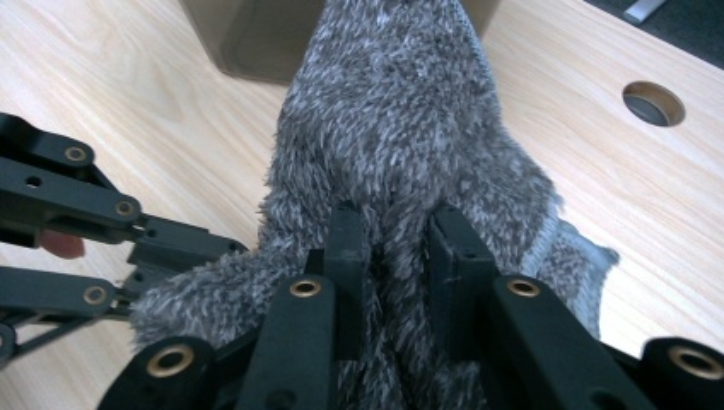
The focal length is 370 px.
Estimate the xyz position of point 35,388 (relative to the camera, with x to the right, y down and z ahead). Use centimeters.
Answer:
(-16.6, 9.4, 18.8)

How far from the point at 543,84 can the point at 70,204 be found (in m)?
0.324

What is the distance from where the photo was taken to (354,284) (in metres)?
0.074

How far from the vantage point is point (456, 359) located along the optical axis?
7.7cm

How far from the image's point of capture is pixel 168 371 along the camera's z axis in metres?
0.055

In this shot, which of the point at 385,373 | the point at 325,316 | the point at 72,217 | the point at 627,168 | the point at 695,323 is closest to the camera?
the point at 325,316

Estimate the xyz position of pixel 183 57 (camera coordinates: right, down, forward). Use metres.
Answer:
(-0.144, -0.120, 0.300)

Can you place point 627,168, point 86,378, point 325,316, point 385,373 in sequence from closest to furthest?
1. point 325,316
2. point 385,373
3. point 86,378
4. point 627,168

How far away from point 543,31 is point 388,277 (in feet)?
1.132

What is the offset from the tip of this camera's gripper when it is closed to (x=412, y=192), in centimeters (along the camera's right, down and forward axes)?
(0.4, -1.0, -2.2)

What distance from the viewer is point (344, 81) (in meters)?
0.108

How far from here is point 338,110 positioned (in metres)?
0.099

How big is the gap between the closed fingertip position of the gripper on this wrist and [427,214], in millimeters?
23

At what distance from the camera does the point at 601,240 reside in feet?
0.793

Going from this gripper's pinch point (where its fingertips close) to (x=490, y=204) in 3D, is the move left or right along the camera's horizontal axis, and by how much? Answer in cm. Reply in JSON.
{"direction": "right", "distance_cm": 3.0}

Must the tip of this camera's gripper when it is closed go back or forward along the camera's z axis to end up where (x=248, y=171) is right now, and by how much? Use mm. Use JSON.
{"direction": "forward", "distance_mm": 141}

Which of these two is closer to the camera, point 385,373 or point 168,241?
point 385,373

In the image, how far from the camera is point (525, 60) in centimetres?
31.8

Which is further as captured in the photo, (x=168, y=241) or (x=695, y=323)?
(x=695, y=323)

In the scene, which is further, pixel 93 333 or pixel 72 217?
pixel 93 333

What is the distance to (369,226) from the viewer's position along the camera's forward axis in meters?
0.091

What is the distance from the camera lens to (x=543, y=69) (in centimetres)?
31.4

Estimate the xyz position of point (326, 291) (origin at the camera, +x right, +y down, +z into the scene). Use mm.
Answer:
(-6, 16, 68)

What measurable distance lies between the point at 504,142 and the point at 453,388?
0.288ft

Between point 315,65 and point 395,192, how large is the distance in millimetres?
53

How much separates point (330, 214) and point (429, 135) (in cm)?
3.2

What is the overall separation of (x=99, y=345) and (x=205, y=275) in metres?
0.160
